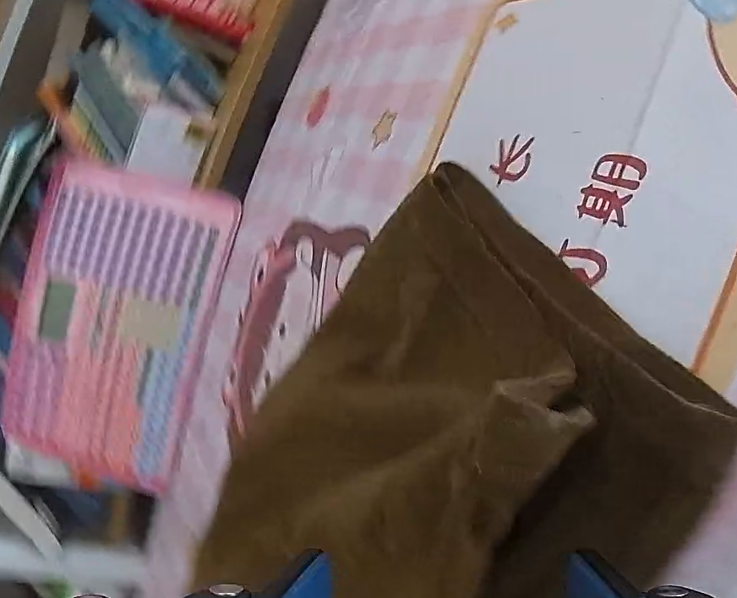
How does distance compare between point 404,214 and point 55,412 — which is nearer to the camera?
point 404,214

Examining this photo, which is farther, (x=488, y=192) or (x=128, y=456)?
(x=128, y=456)

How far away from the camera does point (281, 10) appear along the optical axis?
60.4 cm

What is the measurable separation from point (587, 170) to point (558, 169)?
0.017 meters

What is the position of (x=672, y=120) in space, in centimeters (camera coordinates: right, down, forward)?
(10.6, -6.9, 20.4)

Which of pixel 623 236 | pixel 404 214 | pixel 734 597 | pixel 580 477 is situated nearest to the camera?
pixel 734 597

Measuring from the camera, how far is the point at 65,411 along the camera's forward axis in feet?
2.023

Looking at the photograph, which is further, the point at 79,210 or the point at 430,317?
the point at 79,210

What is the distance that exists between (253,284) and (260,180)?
0.383 feet

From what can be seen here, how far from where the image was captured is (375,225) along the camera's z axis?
36.9 centimetres

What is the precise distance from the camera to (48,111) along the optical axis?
2.058ft

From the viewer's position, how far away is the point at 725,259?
0.173 m

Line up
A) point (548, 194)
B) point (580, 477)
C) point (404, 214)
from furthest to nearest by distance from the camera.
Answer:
point (404, 214), point (548, 194), point (580, 477)

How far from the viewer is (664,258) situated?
0.193m

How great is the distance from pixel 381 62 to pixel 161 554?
1.777 feet

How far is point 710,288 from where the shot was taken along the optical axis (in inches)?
6.93

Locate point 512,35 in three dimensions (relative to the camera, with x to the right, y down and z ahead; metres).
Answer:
(0.070, -0.139, 0.302)

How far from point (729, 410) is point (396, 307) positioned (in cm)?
17.0

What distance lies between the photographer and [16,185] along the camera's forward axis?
56.7 cm

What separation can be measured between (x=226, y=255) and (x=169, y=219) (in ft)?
0.231

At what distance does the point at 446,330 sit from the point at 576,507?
101 mm

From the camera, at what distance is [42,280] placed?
23.92 inches

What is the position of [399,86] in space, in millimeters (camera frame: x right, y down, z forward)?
(17, -138, 392)
